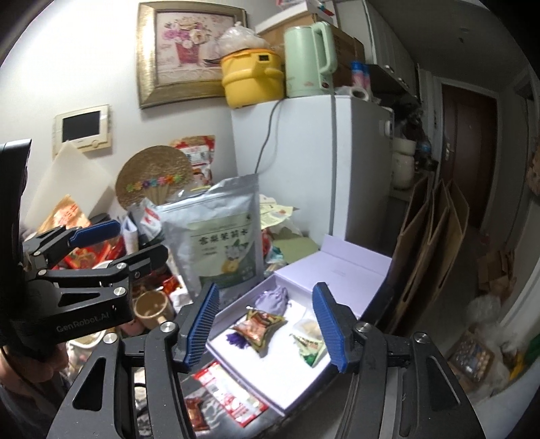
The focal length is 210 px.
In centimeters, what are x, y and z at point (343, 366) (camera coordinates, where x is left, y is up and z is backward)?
(-3.0, -5.2, -6.3)

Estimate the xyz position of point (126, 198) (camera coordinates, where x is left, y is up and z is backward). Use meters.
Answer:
(0.416, 0.097, -0.515)

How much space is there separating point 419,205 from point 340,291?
2.030 ft

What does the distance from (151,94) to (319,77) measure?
550 mm

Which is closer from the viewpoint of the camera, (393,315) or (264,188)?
(393,315)

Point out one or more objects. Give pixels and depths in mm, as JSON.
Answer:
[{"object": "green-white sachet", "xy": [309, 346], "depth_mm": 330}]

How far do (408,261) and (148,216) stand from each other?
80.6cm

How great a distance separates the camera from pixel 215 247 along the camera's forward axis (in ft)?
1.280

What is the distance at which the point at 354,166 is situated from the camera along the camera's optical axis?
483 millimetres

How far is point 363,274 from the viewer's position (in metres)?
0.498

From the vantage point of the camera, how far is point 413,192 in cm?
69.2

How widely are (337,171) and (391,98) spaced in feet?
6.584

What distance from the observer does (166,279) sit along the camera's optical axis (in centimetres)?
45.5

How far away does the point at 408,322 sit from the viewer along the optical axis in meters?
0.645

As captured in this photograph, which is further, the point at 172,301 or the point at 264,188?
the point at 264,188

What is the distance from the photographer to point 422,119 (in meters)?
1.756

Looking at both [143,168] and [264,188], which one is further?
[264,188]

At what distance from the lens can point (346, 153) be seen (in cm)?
46.6
